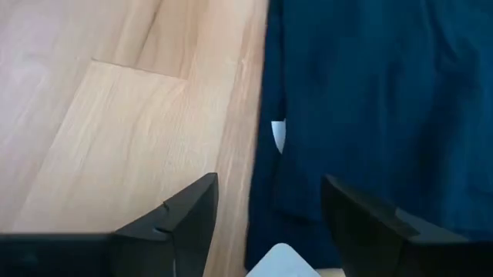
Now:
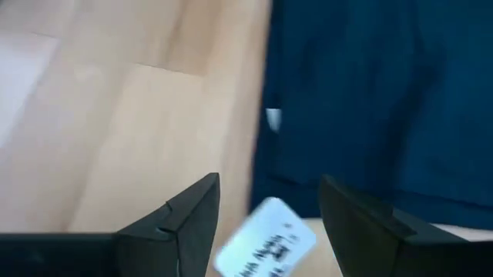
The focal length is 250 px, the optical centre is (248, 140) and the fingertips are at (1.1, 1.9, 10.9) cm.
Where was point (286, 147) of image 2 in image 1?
[292, 169]
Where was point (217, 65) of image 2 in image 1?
[203, 65]
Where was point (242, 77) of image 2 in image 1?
[235, 81]
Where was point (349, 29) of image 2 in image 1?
[362, 26]
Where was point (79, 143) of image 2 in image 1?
out of view
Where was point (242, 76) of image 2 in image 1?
[235, 80]
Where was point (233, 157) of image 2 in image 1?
[225, 189]
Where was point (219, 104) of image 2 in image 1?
[205, 115]
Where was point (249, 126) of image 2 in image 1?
[246, 145]
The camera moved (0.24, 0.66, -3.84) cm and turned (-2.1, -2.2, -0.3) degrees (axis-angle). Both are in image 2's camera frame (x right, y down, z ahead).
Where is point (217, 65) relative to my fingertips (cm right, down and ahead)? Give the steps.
Match in image 1: (203, 65)
Lens distortion: small
Corrected for the turn = (203, 65) rotated by (2.1, 2.2, 0.3) degrees = (213, 55)
Shift in y = 55 - 65 = -10 px
Pixels from centre = 55 - 140 = -85 px
Depth = (focal length × move down - pixels from centre × move ahead) / shift = (250 × 0.66 - (-85) × (-3.84)) / (-10) = (165 - 326.4) / (-10) = -161.4 / (-10) = 16.1 cm
Right of the camera = (x - centre x) × depth / focal length = (217 - 248) × 16.1 / 250 = -2.0 cm
Down from the camera = (y - centre y) × depth / focal length = (65 - 140) × 16.1 / 250 = -4.8 cm
From the fingertips = (right, down, depth) - fingertips = (-2.0, -4.8, 16.1) - (1.1, 1.9, 10.9) = (-3.1, -6.7, 5.2) cm
Between the fingers? no
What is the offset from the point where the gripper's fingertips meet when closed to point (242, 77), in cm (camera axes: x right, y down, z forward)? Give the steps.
Match in image 1: (235, 81)
Lens distortion: small
Corrected for the turn = (235, 81) rotated by (2.1, 2.2, 0.3) degrees = (245, 71)
Shift in y = 71 - 77 = -6 px, too small to triangulate
Estimated depth ≈ 16.8 cm
Right of the camera = (x - centre x) × depth / focal length = (242 - 248) × 16.8 / 250 = -0.4 cm
Down from the camera = (y - centre y) × depth / focal length = (77 - 140) × 16.8 / 250 = -4.2 cm
From the fingertips = (right, down, depth) - fingertips = (-0.4, -4.2, 16.8) - (1.1, 1.9, 10.9) = (-1.5, -6.1, 5.9) cm
Between the fingers? no
